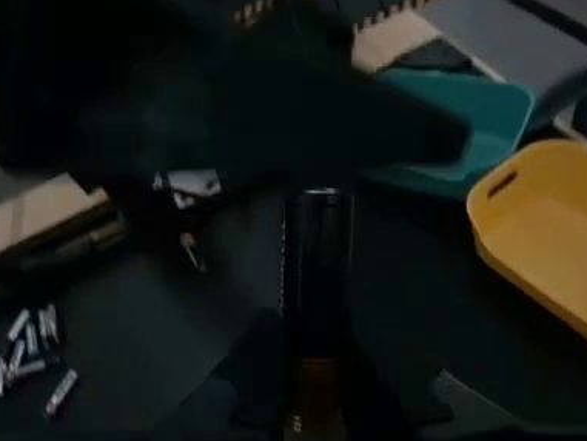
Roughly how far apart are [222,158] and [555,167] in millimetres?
377

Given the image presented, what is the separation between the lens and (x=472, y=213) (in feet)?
1.271

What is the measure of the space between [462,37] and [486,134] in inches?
68.93

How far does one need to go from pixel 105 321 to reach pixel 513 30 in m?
2.020

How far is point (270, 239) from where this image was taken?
19.22 inches

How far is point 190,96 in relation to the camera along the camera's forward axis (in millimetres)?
102

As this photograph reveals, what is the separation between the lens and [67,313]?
0.489 metres

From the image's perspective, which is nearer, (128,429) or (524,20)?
(128,429)

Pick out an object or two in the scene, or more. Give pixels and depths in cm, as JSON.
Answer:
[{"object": "dark battery", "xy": [316, 293], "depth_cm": 9.6}]

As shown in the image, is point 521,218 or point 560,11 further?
point 560,11

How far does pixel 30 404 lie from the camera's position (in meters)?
0.430

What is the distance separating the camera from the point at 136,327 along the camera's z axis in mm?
457

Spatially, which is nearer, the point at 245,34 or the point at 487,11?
the point at 245,34

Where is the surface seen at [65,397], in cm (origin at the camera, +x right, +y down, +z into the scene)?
(-20.4, 15.8, 42.5)

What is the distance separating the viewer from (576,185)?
410mm

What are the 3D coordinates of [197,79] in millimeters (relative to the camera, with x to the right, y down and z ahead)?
(-19, -28, 100)

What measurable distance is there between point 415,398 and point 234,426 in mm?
24

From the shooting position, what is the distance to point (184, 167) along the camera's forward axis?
0.108m
